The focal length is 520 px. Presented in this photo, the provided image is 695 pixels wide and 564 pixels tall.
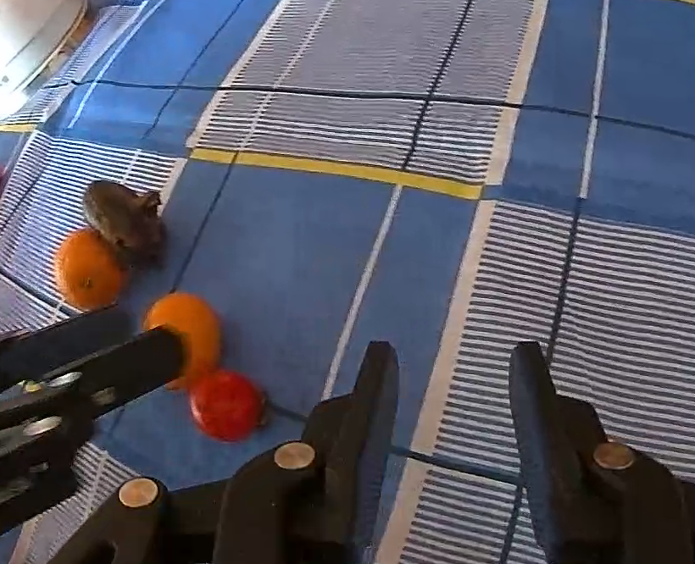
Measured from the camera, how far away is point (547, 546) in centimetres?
6.8

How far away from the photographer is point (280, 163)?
25.1 cm

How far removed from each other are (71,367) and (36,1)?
1.277 feet

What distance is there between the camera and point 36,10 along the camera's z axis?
1.169 feet

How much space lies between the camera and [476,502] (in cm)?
15.9

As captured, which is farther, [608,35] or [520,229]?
[608,35]

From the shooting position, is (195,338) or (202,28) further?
(202,28)

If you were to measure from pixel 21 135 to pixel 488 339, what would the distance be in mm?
400

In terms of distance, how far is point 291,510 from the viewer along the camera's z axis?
2.94 inches

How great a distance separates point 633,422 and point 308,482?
12.4cm

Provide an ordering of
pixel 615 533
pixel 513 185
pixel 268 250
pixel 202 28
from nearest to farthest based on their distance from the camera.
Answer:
pixel 615 533 → pixel 513 185 → pixel 268 250 → pixel 202 28

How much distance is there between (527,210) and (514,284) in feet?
0.109

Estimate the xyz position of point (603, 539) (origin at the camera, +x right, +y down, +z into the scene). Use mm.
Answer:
(35, 40, 64)

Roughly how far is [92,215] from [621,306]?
9.00 inches

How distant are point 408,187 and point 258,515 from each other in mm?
172

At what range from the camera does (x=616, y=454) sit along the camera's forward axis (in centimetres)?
7.5

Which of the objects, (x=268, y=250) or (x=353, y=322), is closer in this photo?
(x=353, y=322)

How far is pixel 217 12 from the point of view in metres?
0.340

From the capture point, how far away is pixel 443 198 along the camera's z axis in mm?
212

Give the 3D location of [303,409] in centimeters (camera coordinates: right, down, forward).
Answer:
(-1.8, 4.9, 19.5)

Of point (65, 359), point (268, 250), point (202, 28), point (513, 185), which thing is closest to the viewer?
point (65, 359)

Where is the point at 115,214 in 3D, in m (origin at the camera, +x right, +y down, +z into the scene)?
(-0.107, -0.027, 0.220)

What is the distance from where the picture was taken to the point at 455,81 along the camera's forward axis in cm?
23.7
